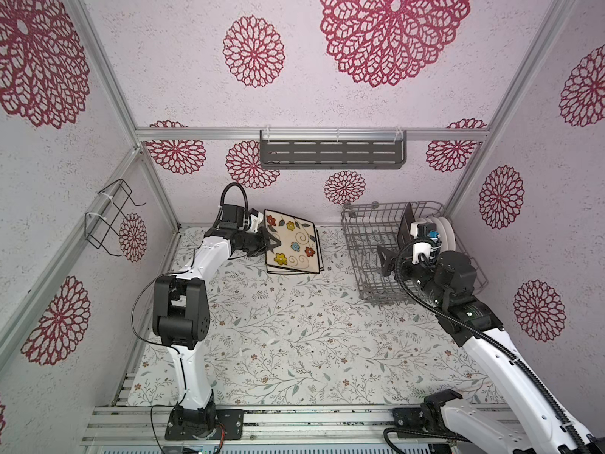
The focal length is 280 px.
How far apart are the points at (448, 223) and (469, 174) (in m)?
0.23
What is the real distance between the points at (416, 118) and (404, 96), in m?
0.09
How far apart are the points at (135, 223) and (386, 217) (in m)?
1.01
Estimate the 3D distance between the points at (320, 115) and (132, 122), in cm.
61.0
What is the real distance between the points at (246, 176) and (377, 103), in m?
0.53
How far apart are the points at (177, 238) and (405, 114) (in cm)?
101.3
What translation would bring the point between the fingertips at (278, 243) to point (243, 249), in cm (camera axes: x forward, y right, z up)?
-10.6, -9.9, -2.0
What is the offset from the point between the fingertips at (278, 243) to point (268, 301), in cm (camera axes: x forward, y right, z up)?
5.5, -4.1, -20.3
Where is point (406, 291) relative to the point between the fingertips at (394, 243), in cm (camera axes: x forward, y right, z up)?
-18.8, -4.2, -9.7
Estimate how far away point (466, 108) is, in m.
0.91
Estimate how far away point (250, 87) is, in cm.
84.8
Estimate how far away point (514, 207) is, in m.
0.88
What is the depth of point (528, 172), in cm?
81.8
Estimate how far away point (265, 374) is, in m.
0.84
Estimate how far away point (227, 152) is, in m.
1.02
